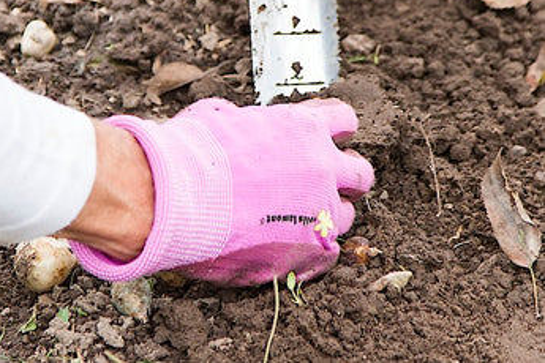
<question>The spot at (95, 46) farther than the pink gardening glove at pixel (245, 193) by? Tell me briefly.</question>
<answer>Around 157 millimeters, I think.</answer>
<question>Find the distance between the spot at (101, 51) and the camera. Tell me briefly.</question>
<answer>The spot at (101, 51) sits about 891 millimeters away.</answer>
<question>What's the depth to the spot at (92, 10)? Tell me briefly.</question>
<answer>It's 913 millimeters away.</answer>
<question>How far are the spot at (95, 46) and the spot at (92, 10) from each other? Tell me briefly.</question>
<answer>roughly 26 millimeters</answer>
